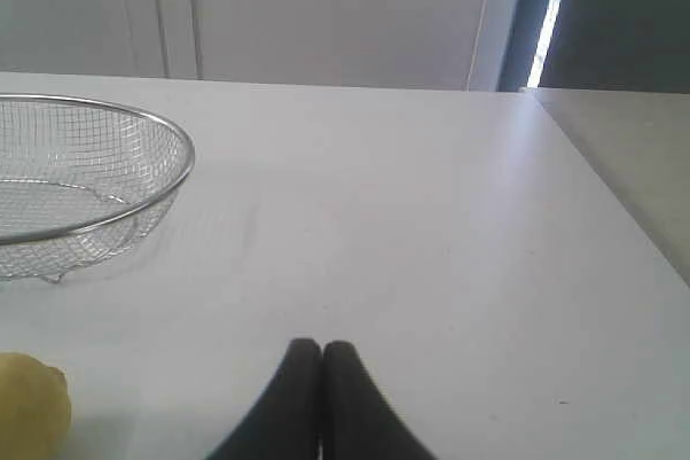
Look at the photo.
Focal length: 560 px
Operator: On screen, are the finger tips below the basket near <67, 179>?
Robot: Yes.
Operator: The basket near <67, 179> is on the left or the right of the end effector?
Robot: Going by the photo, left.
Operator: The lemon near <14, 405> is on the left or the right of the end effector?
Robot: Going by the photo, left.
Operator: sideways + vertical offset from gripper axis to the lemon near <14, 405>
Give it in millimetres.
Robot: It's 129 mm left and 81 mm down.
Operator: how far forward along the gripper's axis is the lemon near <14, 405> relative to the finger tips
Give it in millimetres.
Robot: Something like 102 mm.
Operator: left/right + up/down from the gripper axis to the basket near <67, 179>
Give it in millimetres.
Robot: Shift 212 mm left and 54 mm down.
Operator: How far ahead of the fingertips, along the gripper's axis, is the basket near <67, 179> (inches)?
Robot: Around 14.6 in to go.
